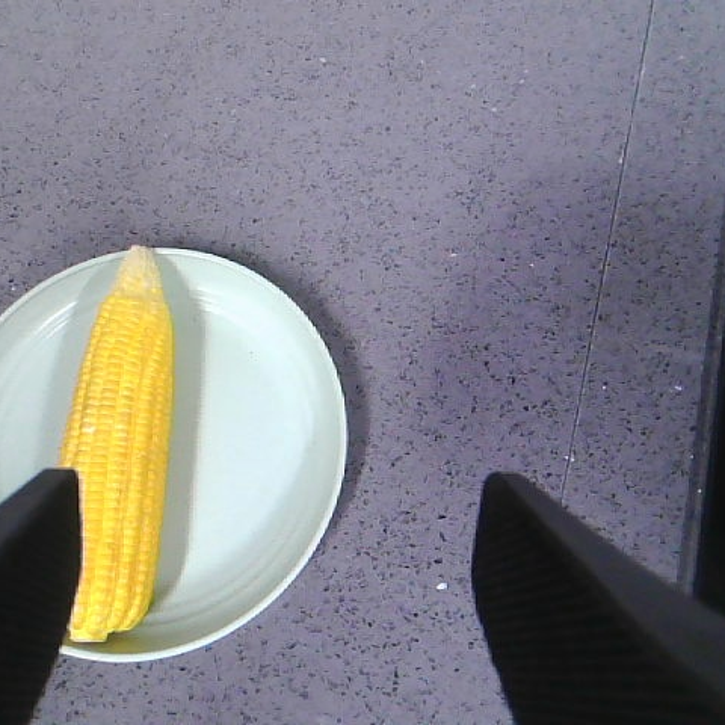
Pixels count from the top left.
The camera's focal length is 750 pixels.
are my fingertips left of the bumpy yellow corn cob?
No
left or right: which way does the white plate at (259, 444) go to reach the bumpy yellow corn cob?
Left
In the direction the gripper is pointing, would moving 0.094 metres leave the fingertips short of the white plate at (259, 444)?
Yes
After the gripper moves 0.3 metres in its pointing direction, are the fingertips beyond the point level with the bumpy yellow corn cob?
Yes
